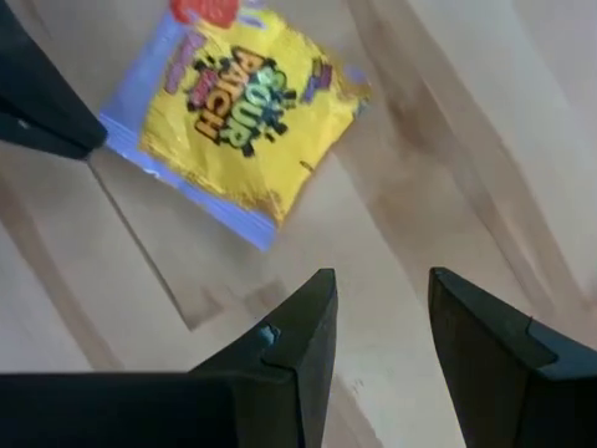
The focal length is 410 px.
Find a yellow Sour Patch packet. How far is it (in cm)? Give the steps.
Position in the image: (258, 101)
Opposite edges: (197, 185), (299, 33)
Span in the image = sqrt((299 - 197)^2 + (185 - 33)^2) = 183 px
Actual span ≈ 7.0 cm
Distance = focal length * actual span / span in the image = 410 * 7.0 / 183 = 15.7 cm
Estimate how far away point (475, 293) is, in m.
0.09
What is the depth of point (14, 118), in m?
0.12
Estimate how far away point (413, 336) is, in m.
0.16
